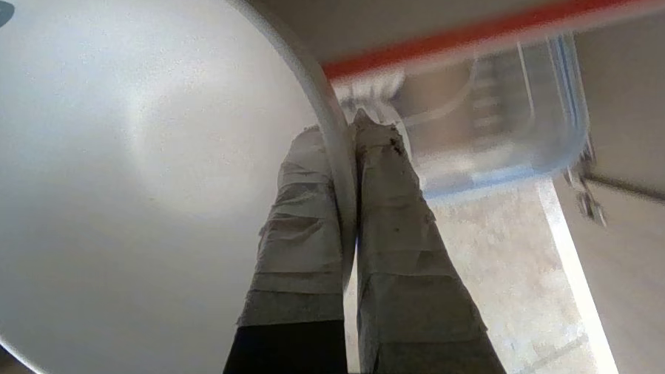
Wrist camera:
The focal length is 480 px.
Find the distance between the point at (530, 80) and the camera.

Maybe 36.6 cm.

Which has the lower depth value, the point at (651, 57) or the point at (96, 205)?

Looks like the point at (96, 205).

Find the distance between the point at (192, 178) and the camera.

Roughly 15.7 cm from the viewpoint.

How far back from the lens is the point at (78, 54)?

Close to 13.1 cm.

